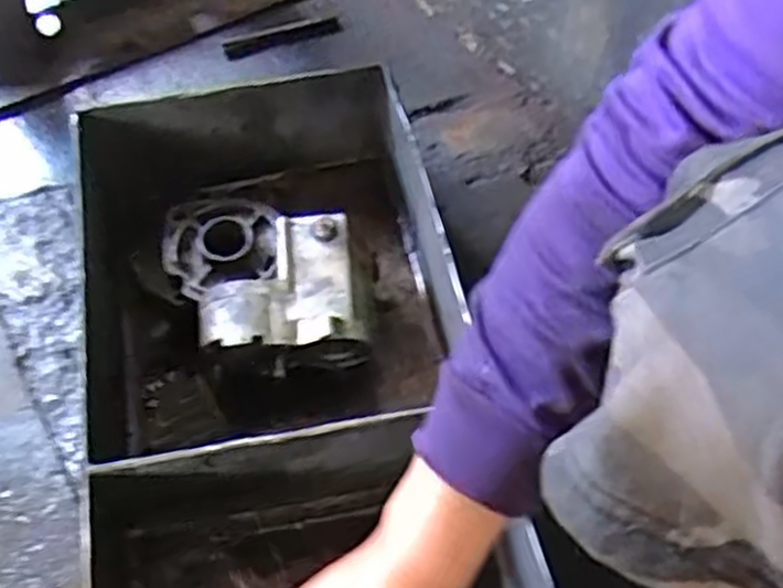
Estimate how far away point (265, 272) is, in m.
0.656
